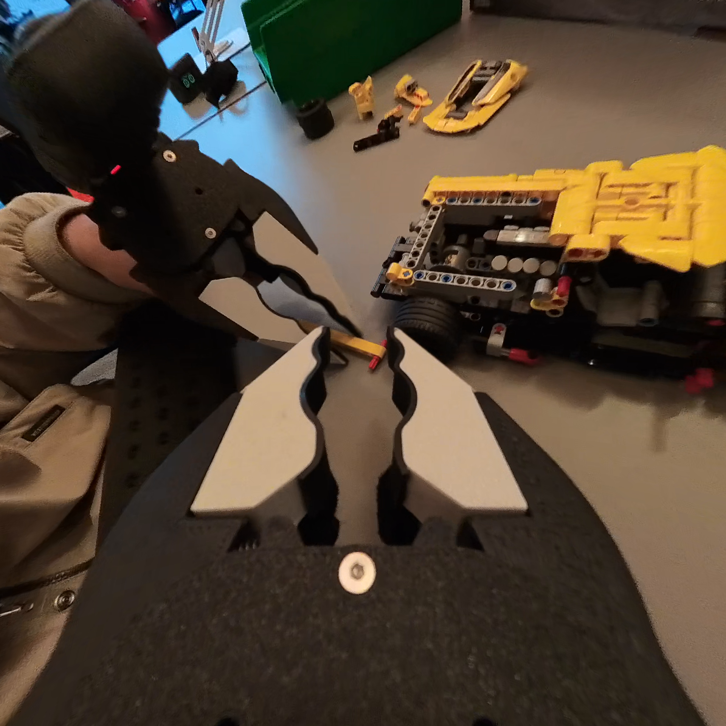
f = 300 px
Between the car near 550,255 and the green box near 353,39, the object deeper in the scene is the green box.
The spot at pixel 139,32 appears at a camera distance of 4in.
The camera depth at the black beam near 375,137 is 14in.
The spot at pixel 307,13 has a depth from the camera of 15in.
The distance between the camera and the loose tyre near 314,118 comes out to 15in.
